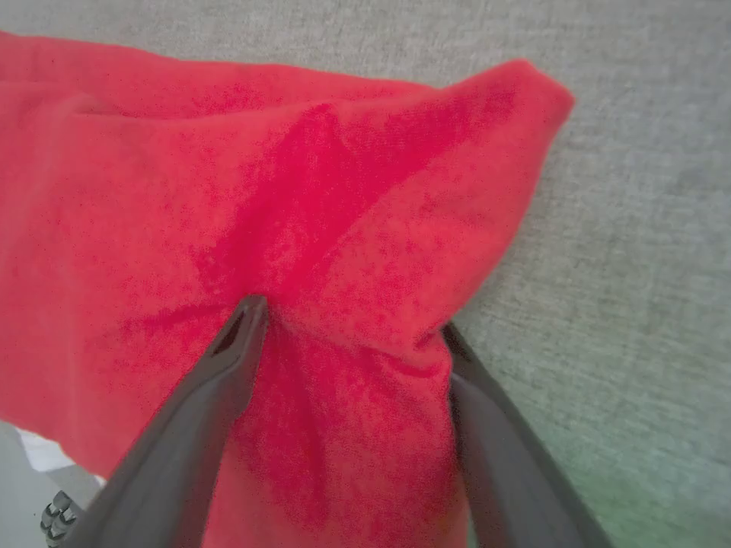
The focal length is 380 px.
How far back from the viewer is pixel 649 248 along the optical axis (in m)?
0.080

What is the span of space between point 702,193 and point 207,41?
0.146 meters

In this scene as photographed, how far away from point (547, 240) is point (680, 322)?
0.093ft

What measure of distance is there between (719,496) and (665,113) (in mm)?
75

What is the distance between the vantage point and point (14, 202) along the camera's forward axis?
13.9 cm

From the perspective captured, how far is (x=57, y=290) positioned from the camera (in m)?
0.125

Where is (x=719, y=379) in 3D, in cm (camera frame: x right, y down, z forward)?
(6.6, 2.0, 7.5)

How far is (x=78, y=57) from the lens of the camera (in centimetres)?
13.6

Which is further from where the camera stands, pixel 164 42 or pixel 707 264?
pixel 164 42

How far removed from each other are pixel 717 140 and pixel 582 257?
0.032 m

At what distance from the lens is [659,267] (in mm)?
79

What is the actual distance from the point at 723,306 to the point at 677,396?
1.9cm

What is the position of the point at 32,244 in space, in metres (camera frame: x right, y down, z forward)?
(-0.126, -0.011, 0.128)

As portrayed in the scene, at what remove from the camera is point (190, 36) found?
5.14 inches

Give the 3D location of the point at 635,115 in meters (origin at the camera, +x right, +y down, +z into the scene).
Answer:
(0.056, -0.033, 0.082)

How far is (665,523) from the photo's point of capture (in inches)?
3.07

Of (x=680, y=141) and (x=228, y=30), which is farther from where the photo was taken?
(x=228, y=30)

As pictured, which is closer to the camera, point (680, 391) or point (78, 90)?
point (680, 391)

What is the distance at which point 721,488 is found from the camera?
7.5 centimetres

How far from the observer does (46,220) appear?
0.124m

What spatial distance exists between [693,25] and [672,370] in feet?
0.228
